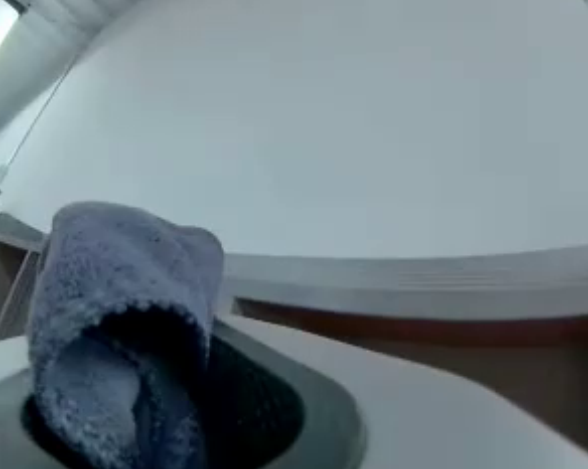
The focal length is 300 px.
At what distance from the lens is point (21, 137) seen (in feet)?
3.78

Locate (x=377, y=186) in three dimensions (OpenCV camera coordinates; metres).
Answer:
(0.080, -0.043, 0.302)

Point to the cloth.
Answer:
[119,341]

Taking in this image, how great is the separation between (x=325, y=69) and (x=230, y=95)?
0.16 m

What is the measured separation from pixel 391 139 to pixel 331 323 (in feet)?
0.72

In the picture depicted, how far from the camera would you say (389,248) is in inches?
10.86

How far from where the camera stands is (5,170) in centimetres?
101.2

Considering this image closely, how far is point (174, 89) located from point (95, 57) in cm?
101.5

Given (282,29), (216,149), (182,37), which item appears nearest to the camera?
(216,149)

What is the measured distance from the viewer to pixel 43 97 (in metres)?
1.34

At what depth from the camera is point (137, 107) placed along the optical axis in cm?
59.5

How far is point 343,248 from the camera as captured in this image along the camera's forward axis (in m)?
0.29

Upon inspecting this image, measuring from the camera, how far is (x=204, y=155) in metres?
0.42

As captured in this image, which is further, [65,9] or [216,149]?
[65,9]

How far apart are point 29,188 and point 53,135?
26.1cm

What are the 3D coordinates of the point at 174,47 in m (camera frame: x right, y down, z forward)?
(-0.286, -0.490, 0.654)

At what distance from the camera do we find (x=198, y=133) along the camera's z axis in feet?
1.49

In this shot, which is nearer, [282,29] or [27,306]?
[27,306]
